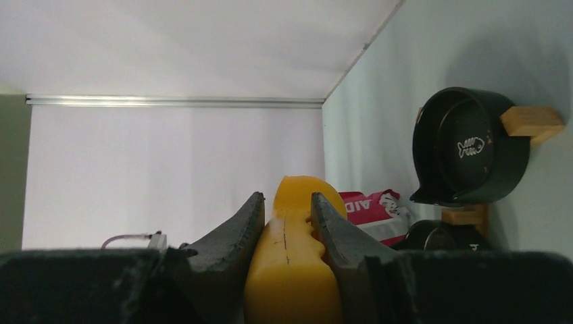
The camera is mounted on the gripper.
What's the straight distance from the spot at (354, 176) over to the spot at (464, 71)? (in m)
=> 0.397 meters
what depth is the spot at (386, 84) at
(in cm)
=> 55.2 centimeters
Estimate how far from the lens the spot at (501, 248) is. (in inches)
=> 11.8 inches
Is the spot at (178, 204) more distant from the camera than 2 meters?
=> nope
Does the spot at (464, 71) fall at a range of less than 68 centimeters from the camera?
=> yep
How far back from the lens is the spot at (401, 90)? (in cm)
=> 50.1 centimeters
